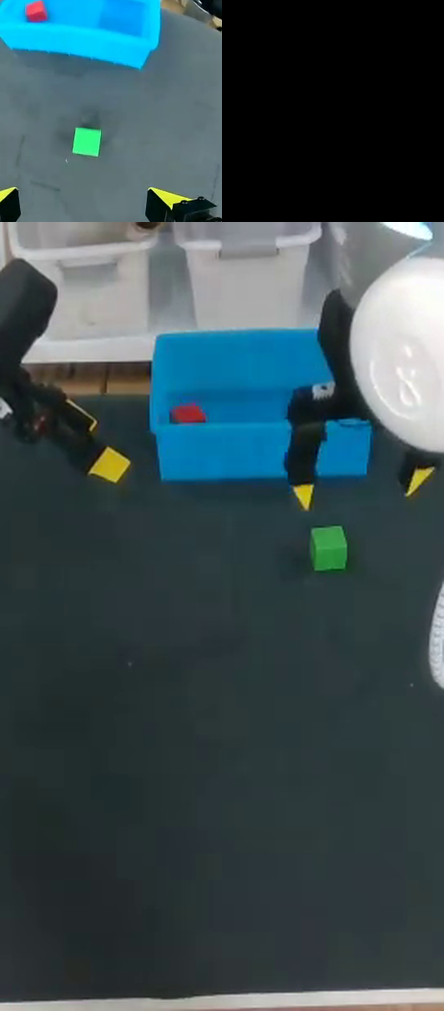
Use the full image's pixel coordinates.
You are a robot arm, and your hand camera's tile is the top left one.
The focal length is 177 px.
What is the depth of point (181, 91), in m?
0.232
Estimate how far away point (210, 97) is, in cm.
22.9
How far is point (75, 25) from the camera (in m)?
0.250
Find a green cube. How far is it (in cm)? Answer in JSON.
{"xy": [88, 142], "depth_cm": 19.9}
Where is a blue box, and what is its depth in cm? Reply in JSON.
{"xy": [76, 51], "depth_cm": 23.2}
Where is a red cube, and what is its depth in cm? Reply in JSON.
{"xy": [35, 11], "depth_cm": 22.7}
